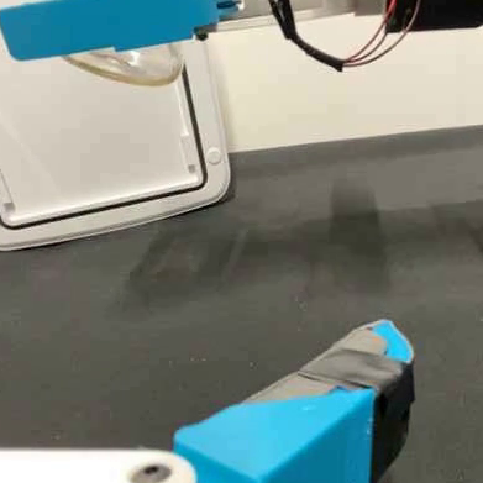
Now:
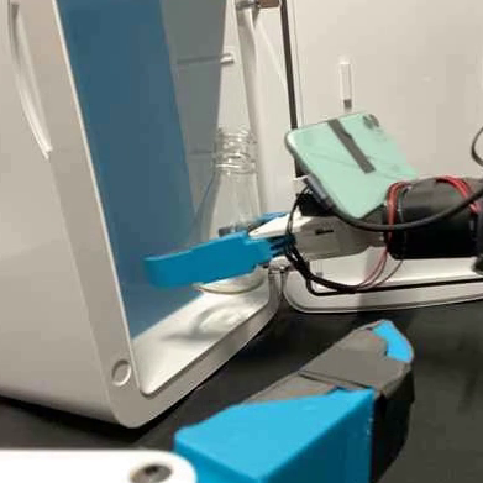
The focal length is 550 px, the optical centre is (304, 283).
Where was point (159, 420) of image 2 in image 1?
out of view
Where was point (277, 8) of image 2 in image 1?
out of view
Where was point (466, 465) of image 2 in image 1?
[144, 359]
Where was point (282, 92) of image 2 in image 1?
out of view
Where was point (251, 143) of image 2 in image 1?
out of view
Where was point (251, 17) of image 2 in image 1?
out of view
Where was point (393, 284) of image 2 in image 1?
[100, 206]
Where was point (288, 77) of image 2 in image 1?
out of view
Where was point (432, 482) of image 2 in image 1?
[107, 382]
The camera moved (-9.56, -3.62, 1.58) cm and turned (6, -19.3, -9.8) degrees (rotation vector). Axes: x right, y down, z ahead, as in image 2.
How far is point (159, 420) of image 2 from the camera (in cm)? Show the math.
Same point in image 1: out of view, so can't triangulate
Depth ≈ 44.7 cm
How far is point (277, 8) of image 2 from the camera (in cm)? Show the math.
Same point in image 1: out of view, so can't triangulate
Depth ≈ 52.0 cm
